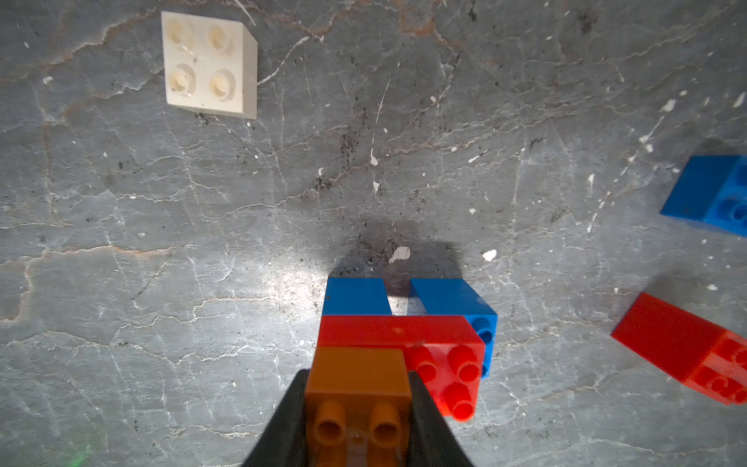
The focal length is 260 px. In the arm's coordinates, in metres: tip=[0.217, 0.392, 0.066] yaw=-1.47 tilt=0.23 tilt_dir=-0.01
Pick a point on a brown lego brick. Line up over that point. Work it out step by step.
Brown lego brick: pixel (358, 363)
Where the gripper would land: (361, 383)
Gap right in the picture ≈ -0.001 m
Gap up in the picture ≈ 0.011 m
Picture right, in the arm's axes = (cos(yaw), sin(yaw)) = (cos(-1.47), sin(-1.47)) = (0.101, -0.995)
Picture up, in the arm's axes = (-sin(yaw), cos(yaw)) = (0.995, 0.101)
Move = gap right * picture right + gap up * picture up = -0.001 * (0.101, -0.995) + 0.011 * (0.995, 0.101) = (0.011, 0.002) m
Goal = tip + move = (0.217, 0.392) + (0.011, 0.002) = (0.228, 0.394) m
Length of the move = sqrt(0.011^2 + 0.002^2) = 0.011 m
Lined up before moving (within 0.02 m)? 0.011 < 0.02, so yes
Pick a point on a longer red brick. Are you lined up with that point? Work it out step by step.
Longer red brick: pixel (403, 334)
Where the gripper would land: (361, 383)
Gap right in the picture ≈ 0.017 m
Gap up in the picture ≈ 0.009 m
Picture right, in the arm's axes = (cos(yaw), sin(yaw)) = (cos(-1.47), sin(-1.47)) = (0.101, -0.995)
Picture up, in the arm's axes = (-sin(yaw), cos(yaw)) = (0.995, 0.101)
Move = gap right * picture right + gap up * picture up = 0.017 * (0.101, -0.995) + 0.009 * (0.995, 0.101) = (0.011, -0.016) m
Goal = tip + move = (0.217, 0.392) + (0.011, -0.016) = (0.228, 0.376) m
Length of the move = sqrt(0.011^2 + (-0.016)^2) = 0.019 m
Lined up (within 0.02 m)? 0.019 < 0.02, so yes
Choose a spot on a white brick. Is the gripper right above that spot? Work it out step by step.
White brick: pixel (208, 61)
Where the gripper would land: (361, 383)
Gap right in the picture ≈ -0.061 m
Gap up in the picture ≈ 0.110 m
Picture right, in the arm's axes = (cos(yaw), sin(yaw)) = (cos(-1.47), sin(-1.47)) = (0.101, -0.995)
Picture up, in the arm's axes = (-sin(yaw), cos(yaw)) = (0.995, 0.101)
Move = gap right * picture right + gap up * picture up = -0.061 * (0.101, -0.995) + 0.110 * (0.995, 0.101) = (0.103, 0.072) m
Goal = tip + move = (0.217, 0.392) + (0.103, 0.072) = (0.320, 0.464) m
Length of the move = sqrt(0.103^2 + 0.072^2) = 0.126 m
Lined up (within 0.02 m)? 0.126 >= 0.02, so no
